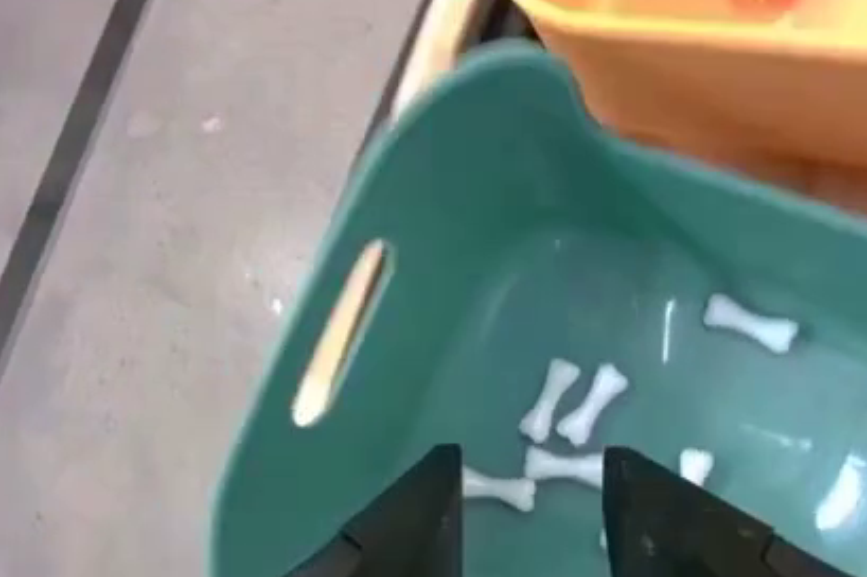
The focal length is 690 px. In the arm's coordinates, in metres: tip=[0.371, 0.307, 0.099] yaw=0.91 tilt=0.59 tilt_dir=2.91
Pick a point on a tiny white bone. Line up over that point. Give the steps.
Tiny white bone: pixel (511, 491)
Going straight down, the gripper lands at: (597, 480)
Error right in the picture ≈ -0.025 m
Error up in the picture ≈ -0.003 m
Picture right, in the arm's axes = (cos(yaw), sin(yaw)) = (cos(0.91), sin(0.91)) = (0.614, 0.790)
Picture up, in the arm's axes = (-sin(yaw), cos(yaw)) = (-0.790, 0.614)
Move = error right · picture right + error up · picture up = -0.025 · (0.614, 0.790) + (-0.003) · (-0.790, 0.614) = (-0.013, -0.022) m
New position = tip + move = (0.371, 0.307) + (-0.013, -0.022) = (0.358, 0.285) m
Distance to move = √((-0.013)² + (-0.022)²) = 0.026 m
Already lined up (within 0.02 m)? 0.026 ≥ 0.02, so no
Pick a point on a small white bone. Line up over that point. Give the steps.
Small white bone: pixel (770, 329)
Going straight down, the gripper lands at: (597, 480)
Error right in the picture ≈ 0.049 m
Error up in the picture ≈ 0.041 m
Picture right, in the arm's axes = (cos(yaw), sin(yaw)) = (cos(0.91), sin(0.91)) = (0.614, 0.790)
Picture up, in the arm's axes = (-sin(yaw), cos(yaw)) = (-0.790, 0.614)
Move = error right · picture right + error up · picture up = 0.049 · (0.614, 0.790) + 0.041 · (-0.790, 0.614) = (-0.002, 0.064) m
New position = tip + move = (0.371, 0.307) + (-0.002, 0.064) = (0.369, 0.371) m
Distance to move = √((-0.002)² + 0.064²) = 0.064 m
Already lined up (within 0.02 m)? 0.064 ≥ 0.02, so no
